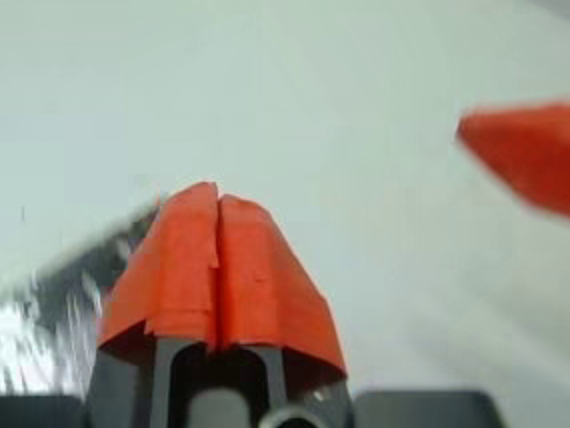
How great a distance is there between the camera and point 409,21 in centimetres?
59.1

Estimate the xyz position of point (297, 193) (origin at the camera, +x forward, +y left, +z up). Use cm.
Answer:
(27.5, -0.5, 0.9)

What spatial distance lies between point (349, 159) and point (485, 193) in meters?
0.08

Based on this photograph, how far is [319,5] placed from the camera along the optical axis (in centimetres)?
53.0

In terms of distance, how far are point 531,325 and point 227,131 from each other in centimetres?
16.0

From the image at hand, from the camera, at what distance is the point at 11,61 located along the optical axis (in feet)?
0.91

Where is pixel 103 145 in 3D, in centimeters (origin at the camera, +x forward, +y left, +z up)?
(25.0, 7.7, 2.9)

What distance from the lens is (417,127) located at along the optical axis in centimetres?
38.9

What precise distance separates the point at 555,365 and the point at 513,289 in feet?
0.14

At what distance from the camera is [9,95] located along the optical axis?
253 millimetres

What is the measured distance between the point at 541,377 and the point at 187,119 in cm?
18.8

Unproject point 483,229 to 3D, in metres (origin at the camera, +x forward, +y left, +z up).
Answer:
(0.310, -0.097, -0.008)

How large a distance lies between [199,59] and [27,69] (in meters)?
0.11

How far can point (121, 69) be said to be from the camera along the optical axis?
31.1 centimetres

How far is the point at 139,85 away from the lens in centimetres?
30.3

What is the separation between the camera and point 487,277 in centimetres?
27.3

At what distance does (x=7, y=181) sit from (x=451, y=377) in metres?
0.17

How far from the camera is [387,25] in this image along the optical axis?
21.77 inches
